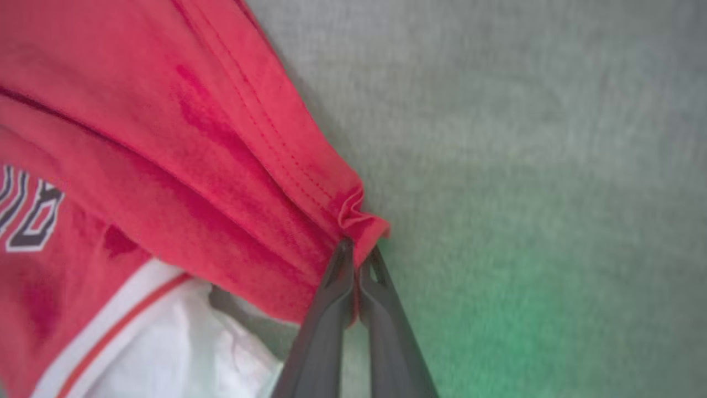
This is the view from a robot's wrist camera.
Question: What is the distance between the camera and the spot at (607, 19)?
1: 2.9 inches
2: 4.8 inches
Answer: 1: 2.9 inches

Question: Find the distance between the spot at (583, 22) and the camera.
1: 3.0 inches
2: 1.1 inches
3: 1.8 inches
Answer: 1: 3.0 inches

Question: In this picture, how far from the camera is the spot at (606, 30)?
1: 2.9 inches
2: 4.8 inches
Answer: 1: 2.9 inches

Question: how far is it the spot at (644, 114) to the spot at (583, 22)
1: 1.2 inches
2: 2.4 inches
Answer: 1: 1.2 inches

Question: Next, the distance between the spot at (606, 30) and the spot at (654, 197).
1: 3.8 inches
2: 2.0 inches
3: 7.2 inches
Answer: 2: 2.0 inches

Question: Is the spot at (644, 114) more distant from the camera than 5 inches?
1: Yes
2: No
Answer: 2: No

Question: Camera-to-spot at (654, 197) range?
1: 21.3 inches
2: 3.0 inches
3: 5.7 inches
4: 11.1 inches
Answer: 2: 3.0 inches

